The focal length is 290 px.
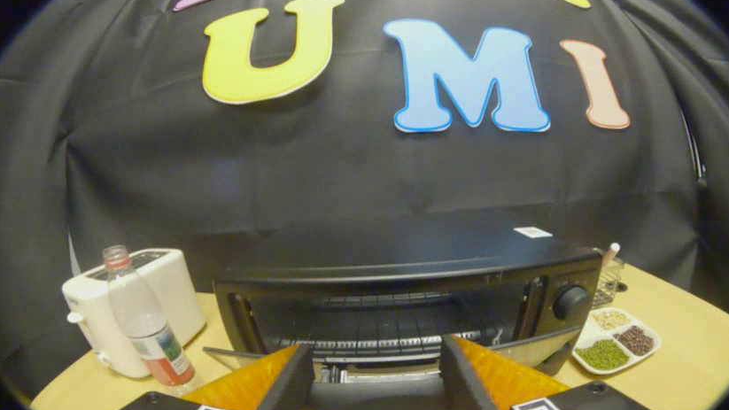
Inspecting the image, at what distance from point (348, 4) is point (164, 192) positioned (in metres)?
0.655

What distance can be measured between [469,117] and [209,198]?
56.4cm

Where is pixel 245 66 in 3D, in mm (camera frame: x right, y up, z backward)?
(-260, 348, -517)

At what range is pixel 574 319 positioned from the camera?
0.578 feet

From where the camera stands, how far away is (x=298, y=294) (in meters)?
0.190

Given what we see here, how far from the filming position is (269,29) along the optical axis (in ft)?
1.704

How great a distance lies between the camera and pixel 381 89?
0.518 meters

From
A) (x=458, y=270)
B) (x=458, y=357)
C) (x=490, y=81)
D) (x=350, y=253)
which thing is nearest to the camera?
(x=458, y=357)

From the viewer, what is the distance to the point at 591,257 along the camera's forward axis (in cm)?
17.8

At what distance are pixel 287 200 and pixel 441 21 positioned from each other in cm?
58.3

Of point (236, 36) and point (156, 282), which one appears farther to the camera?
point (236, 36)

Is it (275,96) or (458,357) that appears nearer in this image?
(458,357)

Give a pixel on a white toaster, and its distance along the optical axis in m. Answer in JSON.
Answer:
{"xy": [174, 294], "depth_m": 0.339}

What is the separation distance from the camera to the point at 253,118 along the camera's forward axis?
0.522 m

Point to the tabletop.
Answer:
[694, 373]

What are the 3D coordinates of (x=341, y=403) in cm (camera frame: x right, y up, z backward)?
(-1.4, -13.0, -12.6)

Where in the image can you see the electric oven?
[412,297]

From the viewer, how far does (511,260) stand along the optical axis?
192mm

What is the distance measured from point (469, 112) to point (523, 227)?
32.6 centimetres

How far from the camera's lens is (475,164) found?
51.7 cm
